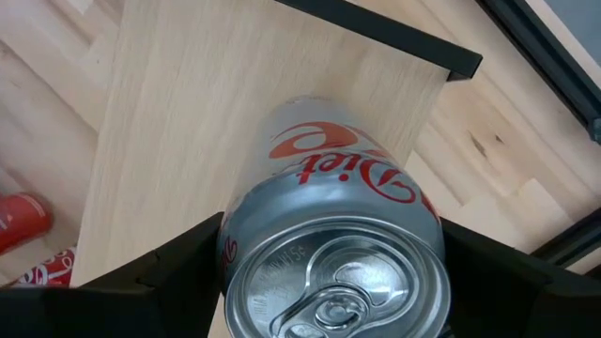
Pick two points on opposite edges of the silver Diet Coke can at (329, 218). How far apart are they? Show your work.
Real size ≈ 6.0 cm
Edges: (223, 218), (439, 218)
Apparent size = 439 − 223 = 216 px
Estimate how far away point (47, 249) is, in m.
0.41
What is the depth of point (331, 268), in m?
0.08
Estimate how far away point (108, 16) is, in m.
0.33
